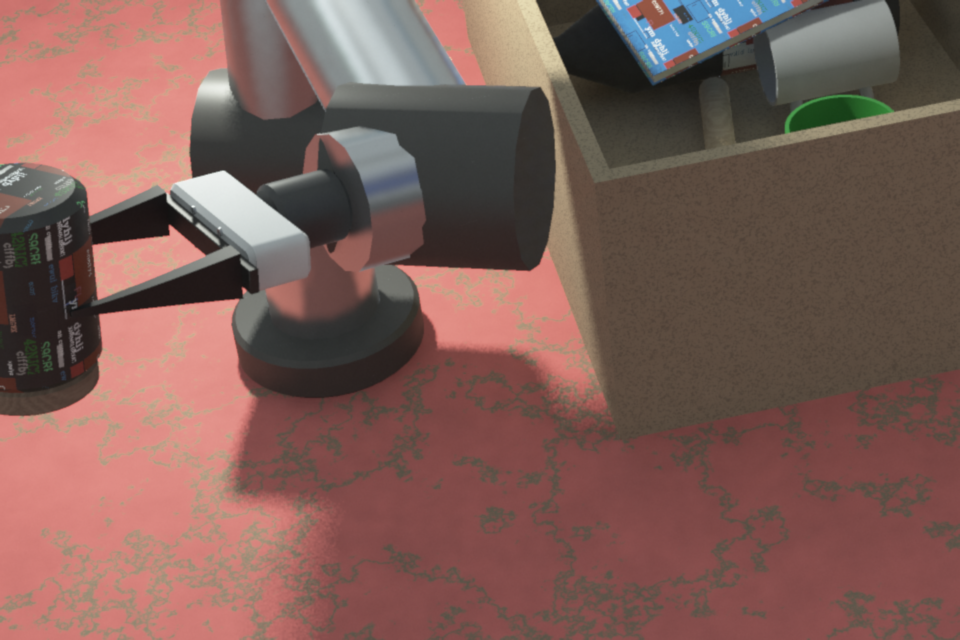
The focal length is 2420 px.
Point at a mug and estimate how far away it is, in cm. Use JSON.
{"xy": [828, 53], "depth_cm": 195.2}
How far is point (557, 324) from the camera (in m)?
1.84
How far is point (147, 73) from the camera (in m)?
2.21
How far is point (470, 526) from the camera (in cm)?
166.2
